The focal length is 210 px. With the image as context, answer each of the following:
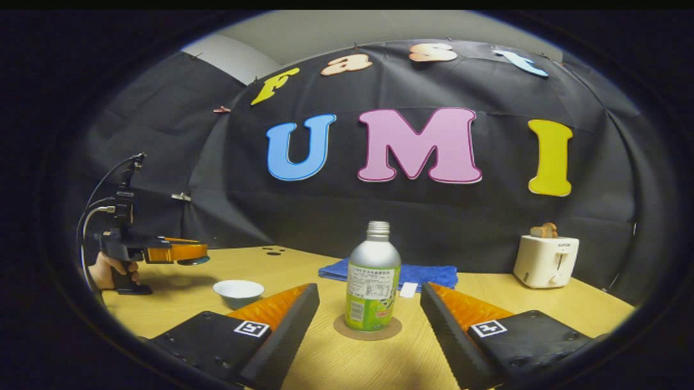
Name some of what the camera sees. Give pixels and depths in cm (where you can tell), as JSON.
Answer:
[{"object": "lid", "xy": [194, 261]}, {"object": "wooden table", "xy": [343, 367]}, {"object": "round coaster", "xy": [370, 335], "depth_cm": 22.4}, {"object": "folded blue towel", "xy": [430, 274], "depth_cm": 45.5}, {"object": "open white teacup", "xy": [239, 291]}, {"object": "white toaster", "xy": [546, 261]}]

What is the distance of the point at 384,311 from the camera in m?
0.229

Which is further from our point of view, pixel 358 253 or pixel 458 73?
pixel 458 73

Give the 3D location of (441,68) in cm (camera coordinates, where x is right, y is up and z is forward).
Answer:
(29.7, 50.3, 51.7)

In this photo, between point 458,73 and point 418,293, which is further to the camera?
point 458,73

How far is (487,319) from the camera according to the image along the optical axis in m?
0.071

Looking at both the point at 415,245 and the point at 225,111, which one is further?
the point at 225,111

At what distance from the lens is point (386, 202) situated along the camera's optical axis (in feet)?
1.967

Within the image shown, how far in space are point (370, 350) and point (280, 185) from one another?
2.260 ft

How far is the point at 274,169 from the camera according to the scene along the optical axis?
76.0cm

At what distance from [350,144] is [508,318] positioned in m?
0.647

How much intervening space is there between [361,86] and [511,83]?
0.524 metres

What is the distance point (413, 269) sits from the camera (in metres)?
0.519

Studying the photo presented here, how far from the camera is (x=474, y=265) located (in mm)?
477

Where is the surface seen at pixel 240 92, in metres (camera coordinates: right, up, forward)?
(-0.611, 0.656, 0.892)

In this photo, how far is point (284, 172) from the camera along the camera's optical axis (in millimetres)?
740

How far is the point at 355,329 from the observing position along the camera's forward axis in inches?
9.41

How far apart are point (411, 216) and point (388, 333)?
39.7 cm
